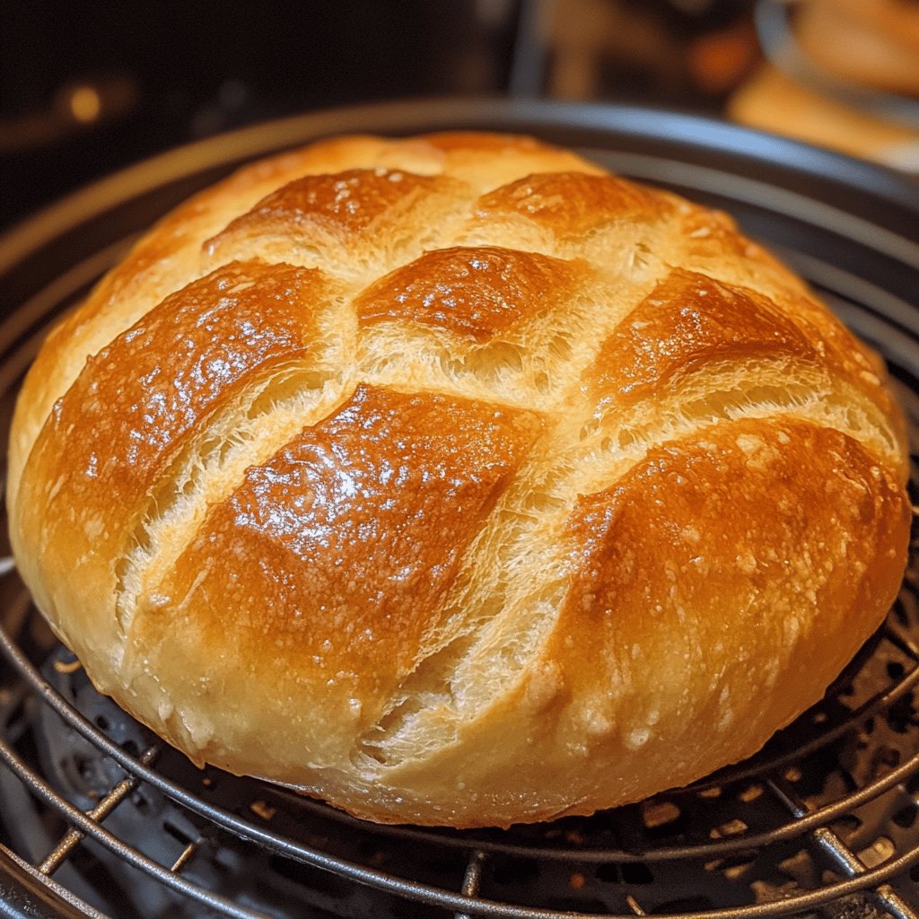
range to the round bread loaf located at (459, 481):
298 mm.
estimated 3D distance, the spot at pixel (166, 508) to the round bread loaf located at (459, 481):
68 mm.
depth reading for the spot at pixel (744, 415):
325 mm.
